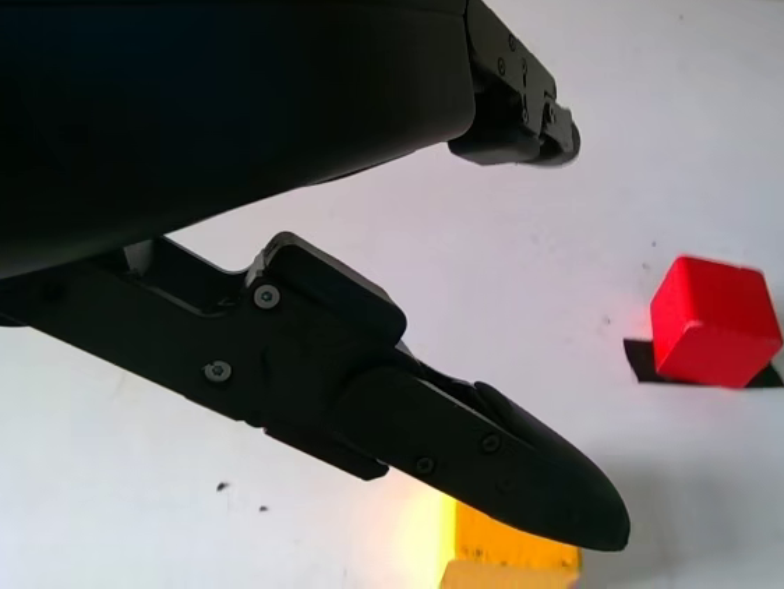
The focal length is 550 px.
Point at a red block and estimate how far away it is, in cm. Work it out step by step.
Location: (714, 323)
Opposite edges: (650, 312), (781, 333)
Size in pixels = √((781 − 650)² + (333 − 312)²) = 133 px
Real size ≈ 6.4 cm
Depth = focal length × real size ÷ size in pixels = 550 × 6.4 ÷ 133 = 26.5 cm
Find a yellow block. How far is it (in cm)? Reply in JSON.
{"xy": [512, 553], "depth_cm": 18.1}
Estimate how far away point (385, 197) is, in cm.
36.4
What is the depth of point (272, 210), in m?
0.352
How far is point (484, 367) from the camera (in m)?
0.290
